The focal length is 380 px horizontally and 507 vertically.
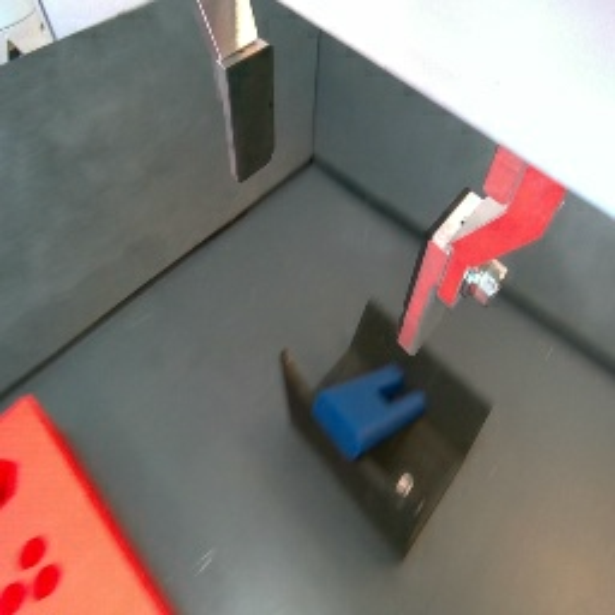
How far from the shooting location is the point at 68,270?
38.6cm

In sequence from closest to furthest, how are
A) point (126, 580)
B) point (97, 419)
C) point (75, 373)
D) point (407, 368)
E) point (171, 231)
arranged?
1. point (126, 580)
2. point (407, 368)
3. point (97, 419)
4. point (75, 373)
5. point (171, 231)

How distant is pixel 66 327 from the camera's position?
384 millimetres

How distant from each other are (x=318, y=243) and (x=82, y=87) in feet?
0.925

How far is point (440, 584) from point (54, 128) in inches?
18.38

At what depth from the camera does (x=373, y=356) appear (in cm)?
33.9

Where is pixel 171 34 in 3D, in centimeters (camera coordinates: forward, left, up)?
(43.6, 15.0, 24.1)

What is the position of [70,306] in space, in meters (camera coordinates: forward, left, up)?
(0.386, 0.237, 0.003)

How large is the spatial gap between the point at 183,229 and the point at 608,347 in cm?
43.0

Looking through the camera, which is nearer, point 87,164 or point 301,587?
point 301,587

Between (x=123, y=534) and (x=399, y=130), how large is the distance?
0.417 metres

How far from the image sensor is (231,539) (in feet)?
0.925

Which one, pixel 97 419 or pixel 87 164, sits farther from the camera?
pixel 87 164

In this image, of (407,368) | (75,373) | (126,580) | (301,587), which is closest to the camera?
(126,580)

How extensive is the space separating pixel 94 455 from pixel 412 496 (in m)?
0.267

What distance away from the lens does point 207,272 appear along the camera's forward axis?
0.431m

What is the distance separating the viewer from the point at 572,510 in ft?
0.896

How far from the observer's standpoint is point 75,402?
1.167 ft

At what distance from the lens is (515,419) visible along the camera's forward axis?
0.312 m

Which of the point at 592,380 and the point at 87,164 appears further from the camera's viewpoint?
the point at 87,164

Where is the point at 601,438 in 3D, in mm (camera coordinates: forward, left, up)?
(298, -241, -77)

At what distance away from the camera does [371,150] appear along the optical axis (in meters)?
0.467

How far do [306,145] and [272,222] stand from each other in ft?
0.352
